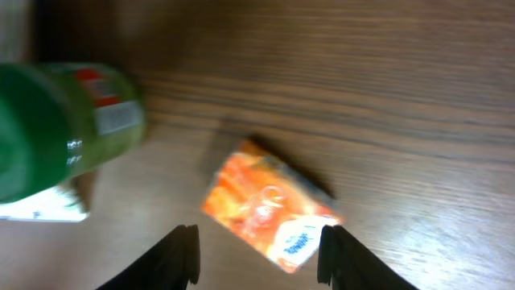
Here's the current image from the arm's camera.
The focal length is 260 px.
The alignment correction needed for the barcode label at column 121, row 116 in the tool frame is 82 millimetres to the left and 21 millimetres up.
I need to move sideways to line up with the orange packet at column 267, row 204, and the move is 7 millimetres to the right.
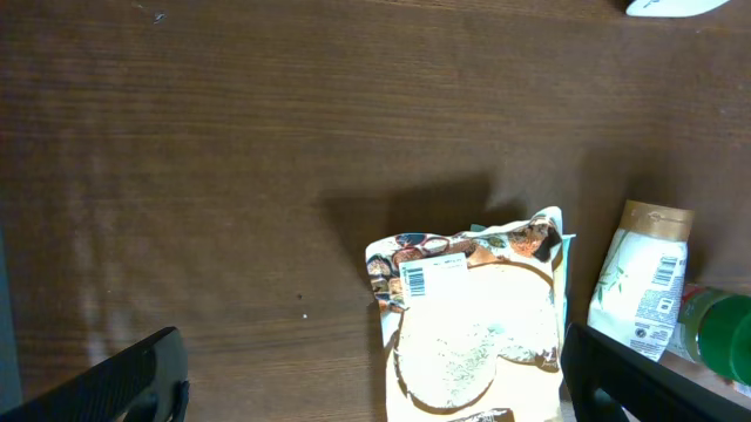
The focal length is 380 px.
I need to move sideways to line up with the gold cap at column 658, row 222, and the move is 227 millimetres to the right.
